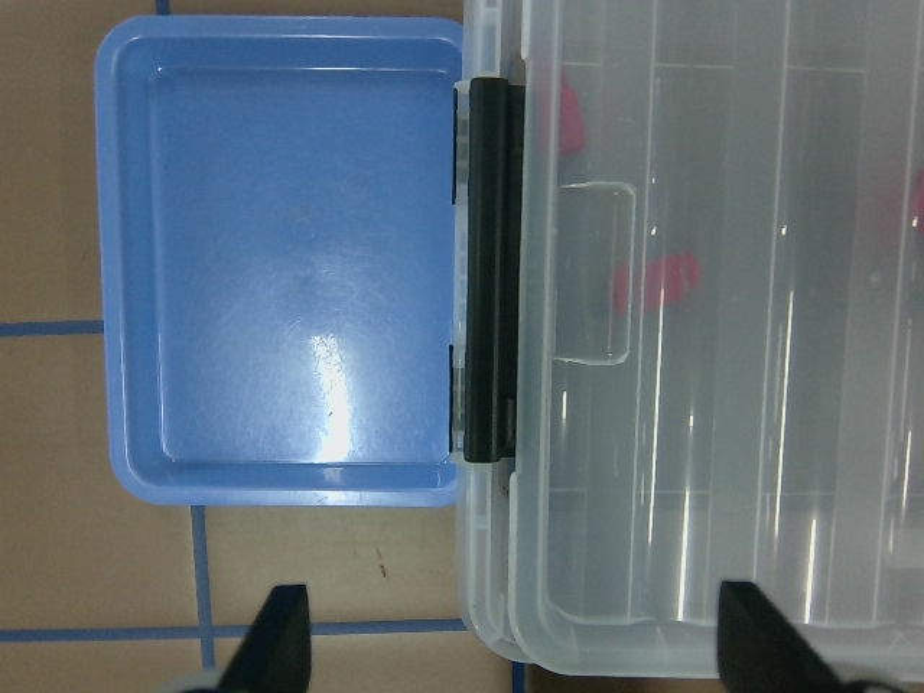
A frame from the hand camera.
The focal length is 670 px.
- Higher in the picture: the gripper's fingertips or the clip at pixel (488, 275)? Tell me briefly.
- The clip at pixel (488, 275) is higher in the picture.
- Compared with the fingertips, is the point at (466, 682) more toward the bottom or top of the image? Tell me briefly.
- The point at (466, 682) is closer to the bottom edge than the fingertips.
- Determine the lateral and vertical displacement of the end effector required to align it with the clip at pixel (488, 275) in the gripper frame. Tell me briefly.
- It's 2 millimeters left and 76 millimeters up.
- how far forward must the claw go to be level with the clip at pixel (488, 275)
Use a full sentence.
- The fingertips would draw even with the clip at pixel (488, 275) after a forward move of 160 millimeters.
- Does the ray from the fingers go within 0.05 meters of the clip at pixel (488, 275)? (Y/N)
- N.
